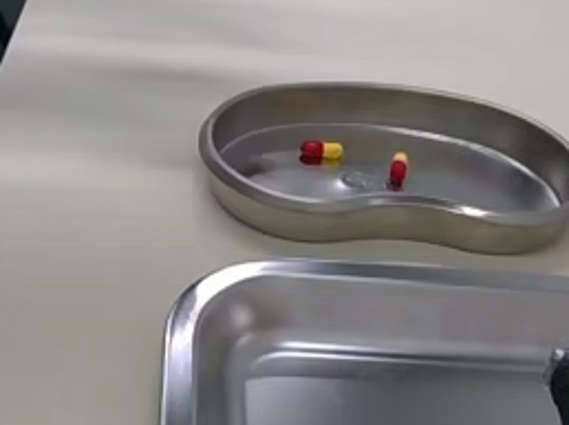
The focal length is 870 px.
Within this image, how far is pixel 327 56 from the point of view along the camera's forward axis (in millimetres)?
511

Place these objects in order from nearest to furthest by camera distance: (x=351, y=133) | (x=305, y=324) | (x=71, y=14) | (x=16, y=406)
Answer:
(x=16, y=406)
(x=305, y=324)
(x=351, y=133)
(x=71, y=14)

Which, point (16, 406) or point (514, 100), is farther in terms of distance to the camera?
point (514, 100)

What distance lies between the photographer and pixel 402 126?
45.1 centimetres

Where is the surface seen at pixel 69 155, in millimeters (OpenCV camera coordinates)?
(-103, -27, 403)

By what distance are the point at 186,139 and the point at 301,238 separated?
0.092 m

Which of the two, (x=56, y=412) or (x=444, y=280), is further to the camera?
(x=444, y=280)

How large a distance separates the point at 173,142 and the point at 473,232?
15.0 cm

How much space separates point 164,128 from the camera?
0.430 metres

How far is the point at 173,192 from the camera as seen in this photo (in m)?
0.386

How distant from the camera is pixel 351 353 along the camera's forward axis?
311 millimetres

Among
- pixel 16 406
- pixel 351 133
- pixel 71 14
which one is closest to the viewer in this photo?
pixel 16 406

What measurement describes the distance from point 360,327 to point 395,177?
11.3 cm

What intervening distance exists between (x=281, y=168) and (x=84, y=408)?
0.573ft

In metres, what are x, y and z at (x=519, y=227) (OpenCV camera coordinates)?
(0.094, 0.007, 0.361)

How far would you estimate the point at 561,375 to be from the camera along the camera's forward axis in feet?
0.323

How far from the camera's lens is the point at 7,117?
42.8cm

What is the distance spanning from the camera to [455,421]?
0.961 ft

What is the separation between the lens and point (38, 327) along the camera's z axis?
0.306 metres

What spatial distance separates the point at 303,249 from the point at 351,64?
0.175 meters

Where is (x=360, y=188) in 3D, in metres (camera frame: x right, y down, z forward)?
(0.034, -0.010, 0.403)

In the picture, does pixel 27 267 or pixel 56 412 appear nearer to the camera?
pixel 56 412

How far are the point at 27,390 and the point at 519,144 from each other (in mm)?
268
